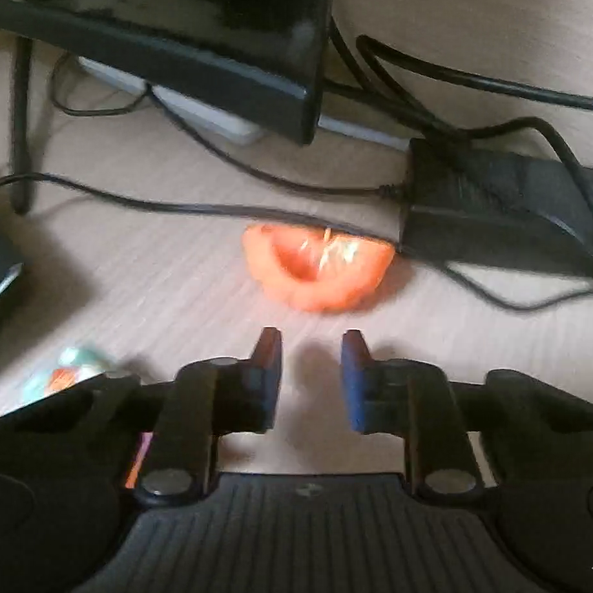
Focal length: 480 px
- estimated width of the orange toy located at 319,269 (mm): 35
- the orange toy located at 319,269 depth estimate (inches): 8
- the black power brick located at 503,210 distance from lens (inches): 8
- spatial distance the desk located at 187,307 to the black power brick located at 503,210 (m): 0.14
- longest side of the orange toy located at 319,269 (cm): 6
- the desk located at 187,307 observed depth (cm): 20
